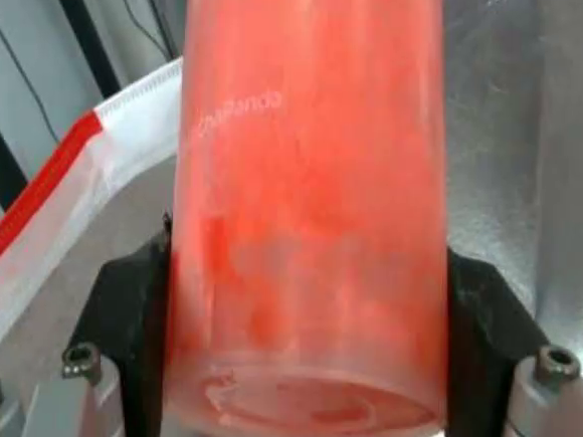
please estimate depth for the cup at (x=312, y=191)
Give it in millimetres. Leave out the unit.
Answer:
90
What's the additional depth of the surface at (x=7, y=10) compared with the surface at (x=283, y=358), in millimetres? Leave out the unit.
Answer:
908
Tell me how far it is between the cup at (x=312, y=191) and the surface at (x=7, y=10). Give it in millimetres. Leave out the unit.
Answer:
1130
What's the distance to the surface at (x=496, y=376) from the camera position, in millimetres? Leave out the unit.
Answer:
86
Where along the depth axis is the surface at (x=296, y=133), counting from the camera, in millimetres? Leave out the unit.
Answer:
92
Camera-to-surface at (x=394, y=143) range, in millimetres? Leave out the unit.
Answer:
96
